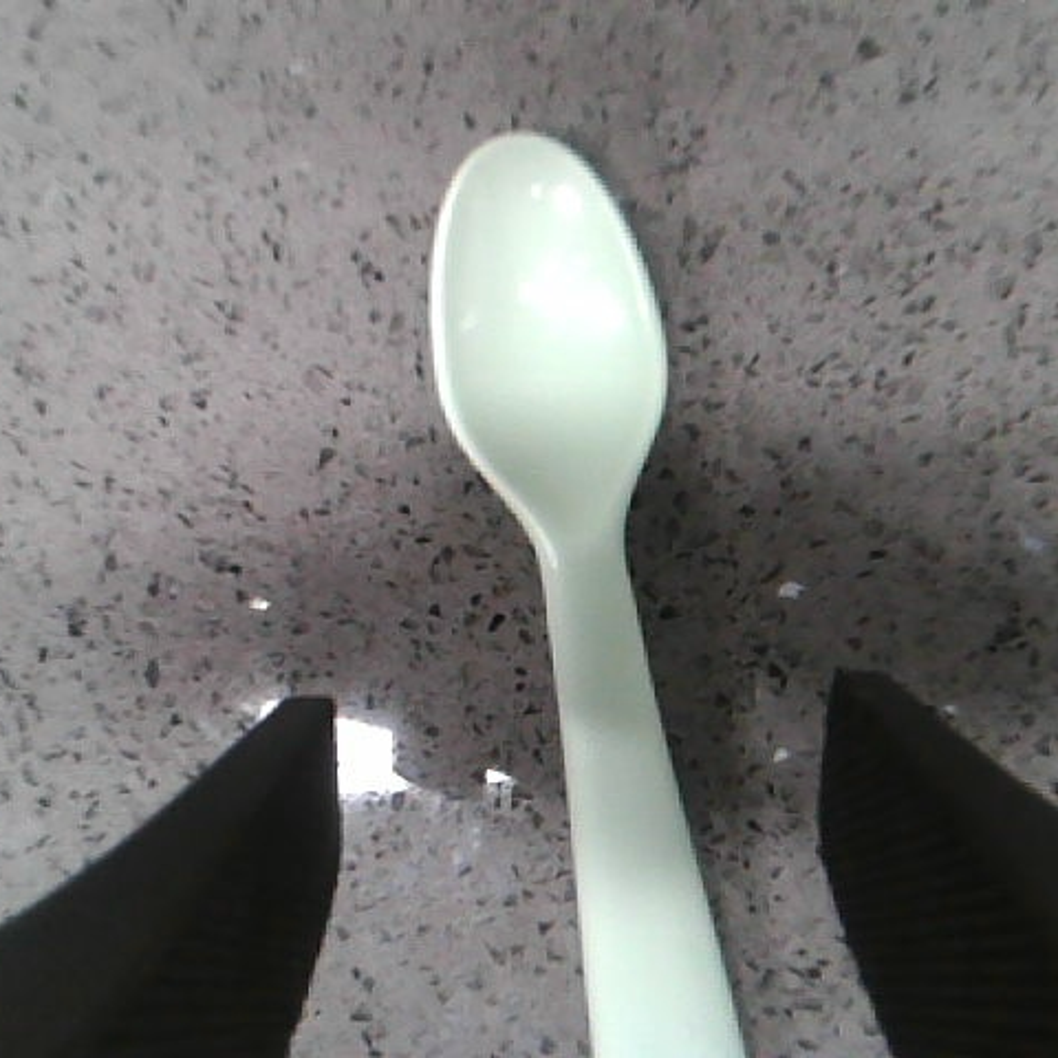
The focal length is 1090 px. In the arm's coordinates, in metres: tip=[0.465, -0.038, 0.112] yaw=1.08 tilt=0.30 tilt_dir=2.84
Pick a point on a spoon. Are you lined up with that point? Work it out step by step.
Spoon: pixel (552, 329)
Going straight down, the gripper lands at: (587, 670)
Gap right in the image ≈ -0.006 m
Gap up in the image ≈ 0.049 m
Image right, in the arm's axes = (cos(yaw), sin(yaw)) = (cos(1.08), sin(1.08)) = (0.471, 0.882)
Image up, in the arm's axes = (-sin(yaw), cos(yaw)) = (-0.882, 0.471)
Move = gap right * image right + gap up * image up = -0.006 * (0.471, 0.882) + 0.049 * (-0.882, 0.471) = (-0.046, 0.018) m
Target = tip + move = (0.465, -0.038) + (-0.046, 0.018) = (0.419, -0.020) m
Length of the move = sqrt((-0.046)^2 + 0.018^2) = 0.049 m
Lined up (within 0.02 m)? 0.049 >= 0.02, so no
